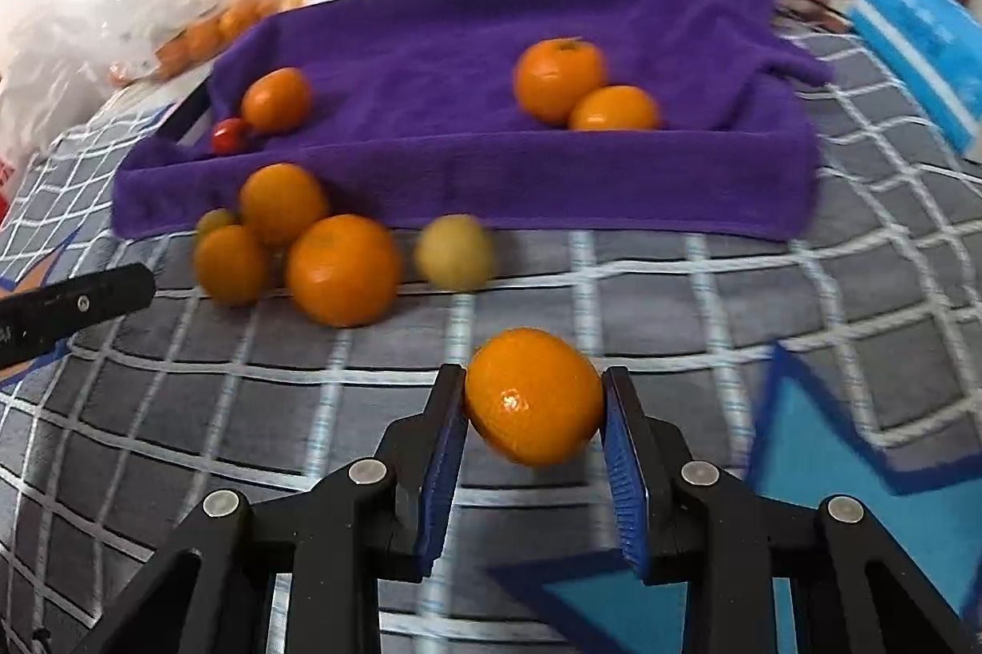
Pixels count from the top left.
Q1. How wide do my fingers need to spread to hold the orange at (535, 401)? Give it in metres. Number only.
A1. 0.031

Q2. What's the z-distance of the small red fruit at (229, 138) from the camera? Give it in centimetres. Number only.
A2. 22.7

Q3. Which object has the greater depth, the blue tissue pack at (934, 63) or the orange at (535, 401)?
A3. blue tissue pack

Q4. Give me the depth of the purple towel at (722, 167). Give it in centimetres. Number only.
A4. 16.2

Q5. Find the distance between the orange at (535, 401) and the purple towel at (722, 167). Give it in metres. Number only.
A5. 0.110

